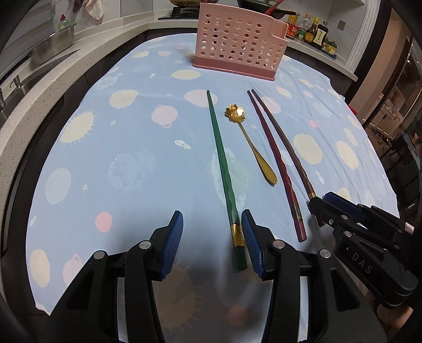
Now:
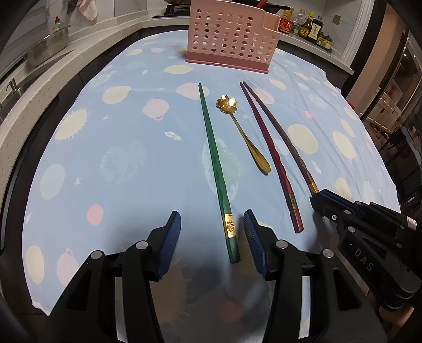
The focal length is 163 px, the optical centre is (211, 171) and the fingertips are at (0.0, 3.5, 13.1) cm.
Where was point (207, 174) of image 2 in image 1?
[216, 184]
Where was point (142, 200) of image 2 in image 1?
[151, 208]
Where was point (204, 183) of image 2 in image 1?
[213, 193]
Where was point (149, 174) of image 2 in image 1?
[159, 182]
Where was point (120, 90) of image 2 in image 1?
[128, 94]
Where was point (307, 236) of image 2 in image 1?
[307, 242]
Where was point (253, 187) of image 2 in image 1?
[260, 197]
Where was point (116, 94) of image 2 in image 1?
[124, 98]
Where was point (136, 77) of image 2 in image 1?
[143, 81]
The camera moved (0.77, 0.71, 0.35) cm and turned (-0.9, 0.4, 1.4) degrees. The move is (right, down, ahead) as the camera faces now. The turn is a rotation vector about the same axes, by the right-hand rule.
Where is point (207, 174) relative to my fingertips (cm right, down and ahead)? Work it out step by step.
Same point in image 1: (216, 184)
Lens distortion: small
With the camera's turn undone = (216, 184) rotated by (0.9, -0.4, -1.4) degrees = (215, 181)
Disparity in x = 215 - 207 = 8 px, too small to triangulate
Depth ≈ 15.0 cm
Right of the camera = (x - centre x) * depth / focal length = (207 - 211) * 15.0 / 163 = -0.4 cm
Down from the camera = (y - centre y) * depth / focal length = (174 - 171) * 15.0 / 163 = 0.3 cm
From the fingertips = (right, down, depth) - fingertips = (-0.4, 0.3, 15.0) - (0.0, 3.5, 13.1) = (-0.4, -3.2, 1.9) cm
Would the fingertips close on that exact spot? no
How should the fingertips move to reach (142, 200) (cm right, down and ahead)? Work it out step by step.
Same point in image 1: (151, 208)
Lens distortion: too large to triangulate
Depth ≈ 12.9 cm
Right of the camera ≈ -6.0 cm
Down from the camera ≈ 2.5 cm
From the fingertips = (right, down, depth) - fingertips = (-6.0, 2.5, 12.9) - (0.0, 3.5, 13.1) = (-6.0, -1.0, -0.2) cm
Would the fingertips close on that exact spot? no
